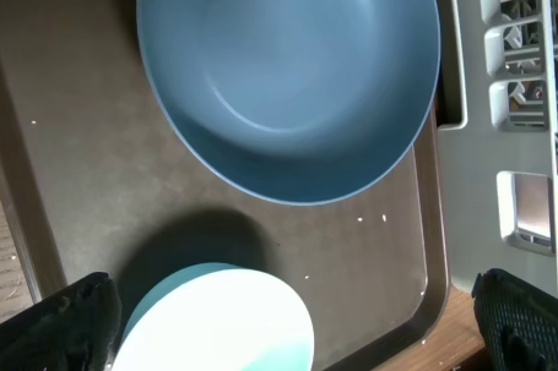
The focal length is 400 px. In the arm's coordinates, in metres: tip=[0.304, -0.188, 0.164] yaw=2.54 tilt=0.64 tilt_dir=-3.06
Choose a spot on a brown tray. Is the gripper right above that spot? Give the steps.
Brown tray: at (120, 209)
Going straight down, the gripper lands at: (153, 189)
Offset right in the image ≈ -0.018 m
Offset up in the image ≈ -0.011 m
Image right, in the arm's axes = (cos(yaw), sin(yaw)) = (cos(2.54), sin(2.54)) = (-0.824, 0.566)
Image up, in the arm's axes = (-sin(yaw), cos(yaw)) = (-0.566, -0.824)
Move = offset right · image right + offset up · image up = -0.018 · (-0.824, 0.566) + (-0.011) · (-0.566, -0.824) = (0.021, -0.001) m
Goal = tip + move = (0.304, -0.188) + (0.021, -0.001) = (0.325, -0.189) m
Length of the move = √(0.021² + (-0.001)²) = 0.021 m
Lined up (within 0.02 m)? 0.021 ≥ 0.02, so no
